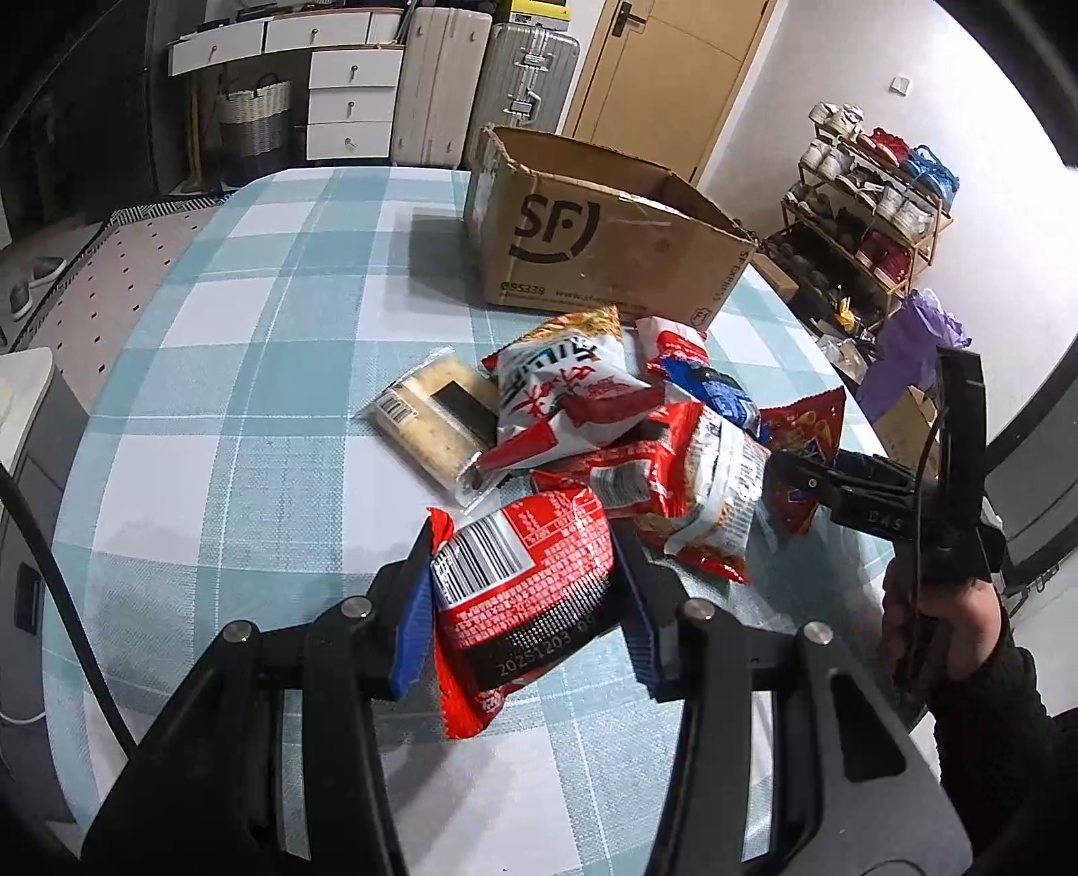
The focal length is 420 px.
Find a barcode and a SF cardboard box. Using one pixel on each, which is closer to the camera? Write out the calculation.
Barcode: pixel (484, 554), depth ≈ 10.2 cm
SF cardboard box: pixel (571, 223), depth ≈ 24.4 cm
Comparison: 10.2 < 24.4
Closer: barcode
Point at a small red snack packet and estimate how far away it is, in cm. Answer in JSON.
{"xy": [522, 579], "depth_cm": 9.9}
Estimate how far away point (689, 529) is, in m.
0.187
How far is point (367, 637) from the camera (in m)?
0.070
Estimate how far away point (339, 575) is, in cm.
16.0
